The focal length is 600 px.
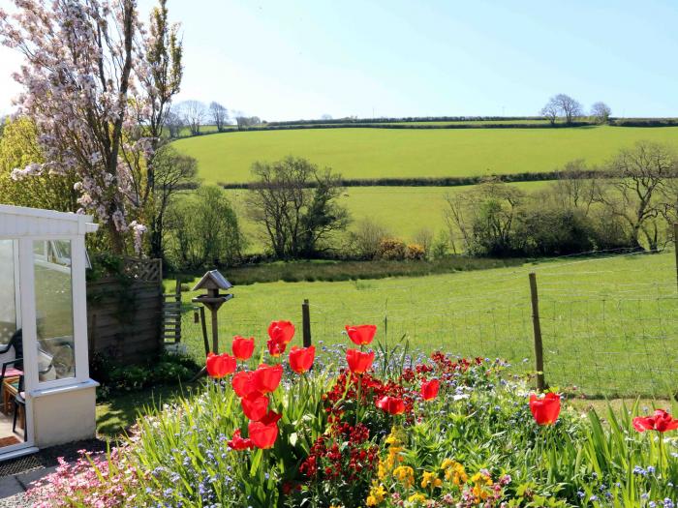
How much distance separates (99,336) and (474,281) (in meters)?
15.9

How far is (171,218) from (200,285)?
22.4m

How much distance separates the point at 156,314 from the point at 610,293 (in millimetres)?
12444

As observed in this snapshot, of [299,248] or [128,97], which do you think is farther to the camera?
[299,248]

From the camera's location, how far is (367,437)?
3.09m

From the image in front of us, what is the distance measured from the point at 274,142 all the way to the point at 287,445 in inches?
2088

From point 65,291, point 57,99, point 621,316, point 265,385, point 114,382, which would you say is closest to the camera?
point 265,385

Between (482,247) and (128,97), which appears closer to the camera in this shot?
(128,97)

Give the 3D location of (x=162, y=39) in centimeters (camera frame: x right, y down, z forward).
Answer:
(-413, -503, 1403)

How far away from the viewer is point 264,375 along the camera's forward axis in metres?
3.08

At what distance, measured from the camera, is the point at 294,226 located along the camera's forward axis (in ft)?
107

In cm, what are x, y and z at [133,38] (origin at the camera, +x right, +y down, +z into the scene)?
(-427, -448, 1245)

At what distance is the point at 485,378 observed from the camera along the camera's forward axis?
4340 millimetres

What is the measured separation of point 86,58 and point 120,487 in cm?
1083

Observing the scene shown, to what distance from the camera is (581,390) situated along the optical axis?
8242 mm

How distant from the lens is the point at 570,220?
29906mm

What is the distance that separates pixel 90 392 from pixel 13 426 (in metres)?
0.99

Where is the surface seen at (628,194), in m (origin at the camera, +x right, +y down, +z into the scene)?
(14.72, -3.01, 30.58)

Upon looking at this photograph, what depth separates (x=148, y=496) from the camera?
329 cm

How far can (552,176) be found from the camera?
40.7m

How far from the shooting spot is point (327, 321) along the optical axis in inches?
626

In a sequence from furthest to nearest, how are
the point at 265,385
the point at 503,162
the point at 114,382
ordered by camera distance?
the point at 503,162 → the point at 114,382 → the point at 265,385
